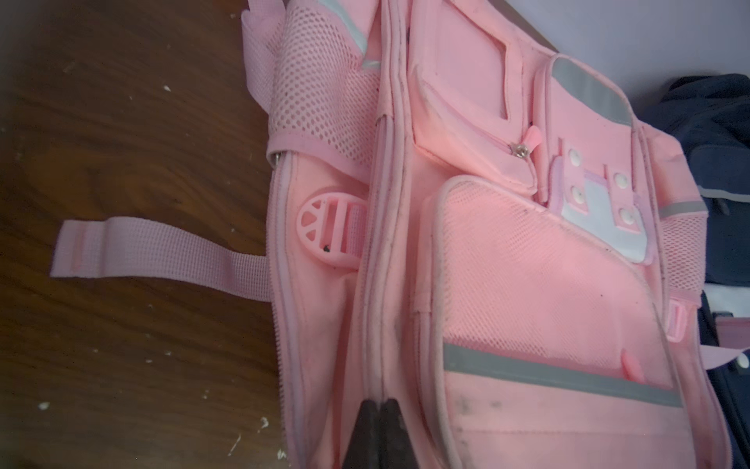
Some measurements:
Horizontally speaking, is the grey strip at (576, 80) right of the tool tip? Yes
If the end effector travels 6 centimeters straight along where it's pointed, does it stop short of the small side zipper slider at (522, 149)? Yes
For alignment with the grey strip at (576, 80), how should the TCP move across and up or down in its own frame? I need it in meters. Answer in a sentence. It's 0.186 meters right and 0.101 meters up in the gripper's frame.
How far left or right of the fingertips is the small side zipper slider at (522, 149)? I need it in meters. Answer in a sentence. To be in line with the small side zipper slider at (522, 149), the fingertips should slide 0.109 meters right.
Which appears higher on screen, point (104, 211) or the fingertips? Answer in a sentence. In the shot, point (104, 211) appears higher than the fingertips.
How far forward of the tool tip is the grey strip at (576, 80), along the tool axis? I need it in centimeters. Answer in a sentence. In the gripper's forward direction, the gap from the tips to the grey strip at (576, 80) measures 21.2 centimeters.
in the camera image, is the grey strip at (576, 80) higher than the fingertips Yes.
